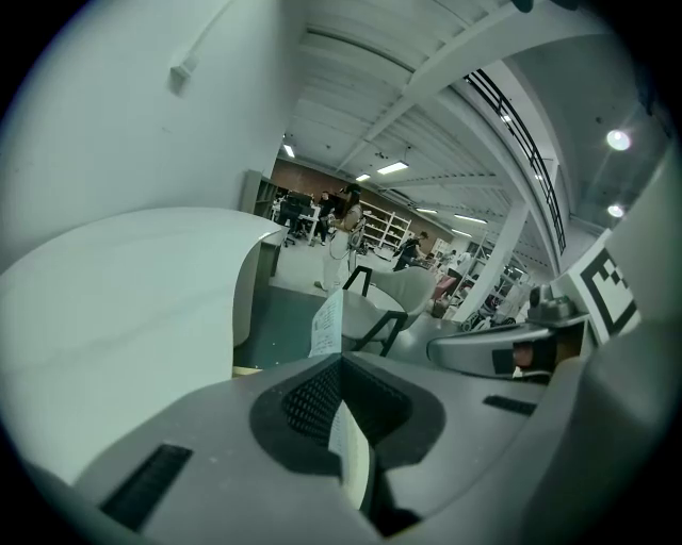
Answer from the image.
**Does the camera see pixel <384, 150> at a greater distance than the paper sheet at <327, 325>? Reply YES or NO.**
YES

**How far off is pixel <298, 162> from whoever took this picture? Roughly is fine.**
approx. 4.5 m

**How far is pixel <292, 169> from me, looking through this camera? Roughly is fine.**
approx. 4.6 m

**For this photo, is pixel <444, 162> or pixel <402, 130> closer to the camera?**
pixel <402, 130>

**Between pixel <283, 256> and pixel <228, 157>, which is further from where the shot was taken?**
pixel <283, 256>

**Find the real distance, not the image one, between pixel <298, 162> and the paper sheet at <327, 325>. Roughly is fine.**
approx. 5.9 m

